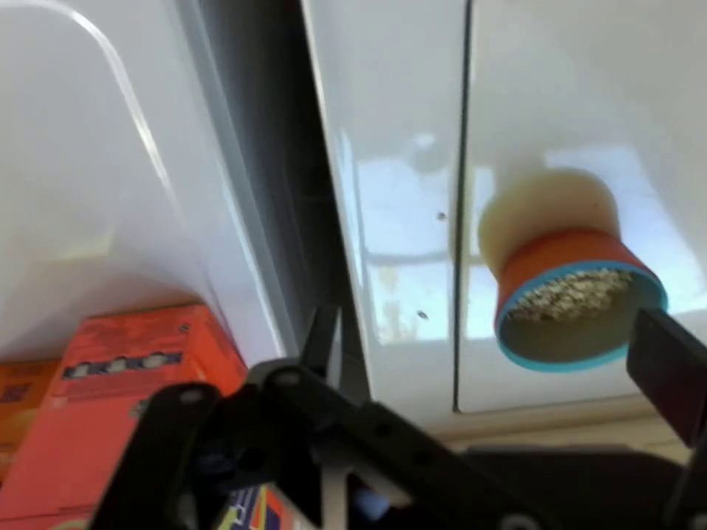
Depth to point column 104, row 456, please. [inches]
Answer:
14.5 inches
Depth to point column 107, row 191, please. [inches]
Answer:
15.6 inches
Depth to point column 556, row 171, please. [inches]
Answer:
13.9 inches
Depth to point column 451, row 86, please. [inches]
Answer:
12.7 inches
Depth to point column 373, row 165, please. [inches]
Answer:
14.5 inches
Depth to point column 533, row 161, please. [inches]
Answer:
13.9 inches
